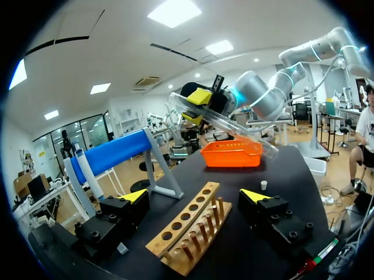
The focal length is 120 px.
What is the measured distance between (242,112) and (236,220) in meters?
3.89

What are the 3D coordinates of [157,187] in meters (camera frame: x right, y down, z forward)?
(-0.154, 0.178, 0.502)

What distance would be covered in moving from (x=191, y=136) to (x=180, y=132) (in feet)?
1.42

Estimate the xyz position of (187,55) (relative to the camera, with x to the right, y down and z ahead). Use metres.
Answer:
(-0.135, -2.373, 2.597)

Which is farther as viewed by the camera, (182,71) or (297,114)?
(182,71)

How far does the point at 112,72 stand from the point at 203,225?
3.41 metres

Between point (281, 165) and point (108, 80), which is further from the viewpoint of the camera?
point (108, 80)

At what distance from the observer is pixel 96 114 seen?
4264mm

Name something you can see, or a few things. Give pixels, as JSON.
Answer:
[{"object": "tube", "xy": [230, 128]}, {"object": "rack", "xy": [187, 230]}]

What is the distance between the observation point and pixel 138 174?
2739 millimetres

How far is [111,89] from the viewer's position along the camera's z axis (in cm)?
311.7

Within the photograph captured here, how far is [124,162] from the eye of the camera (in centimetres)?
399.4

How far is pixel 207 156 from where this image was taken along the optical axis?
1.960ft

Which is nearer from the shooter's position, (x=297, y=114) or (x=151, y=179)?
(x=151, y=179)

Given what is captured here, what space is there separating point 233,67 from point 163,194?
499.2cm

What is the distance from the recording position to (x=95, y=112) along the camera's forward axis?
4202 mm

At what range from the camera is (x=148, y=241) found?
246 mm

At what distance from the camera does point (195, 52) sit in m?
2.53
